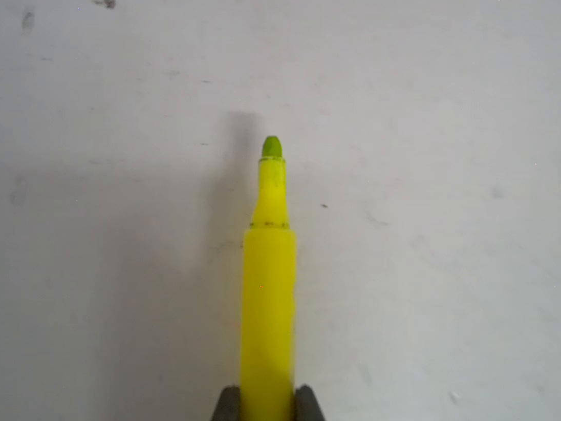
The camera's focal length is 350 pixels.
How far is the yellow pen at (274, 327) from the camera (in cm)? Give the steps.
True span ≈ 1.3 cm
Edge pixels: (241, 327), (293, 328)
Span in pixels = √((293 − 241)² + (328 − 327)²) = 52 px
Depth = focal length × true span ÷ span in pixels = 350 × 1.3 ÷ 52 = 8.8 cm
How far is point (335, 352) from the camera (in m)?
0.113
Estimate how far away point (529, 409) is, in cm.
12.4
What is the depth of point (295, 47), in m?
0.122
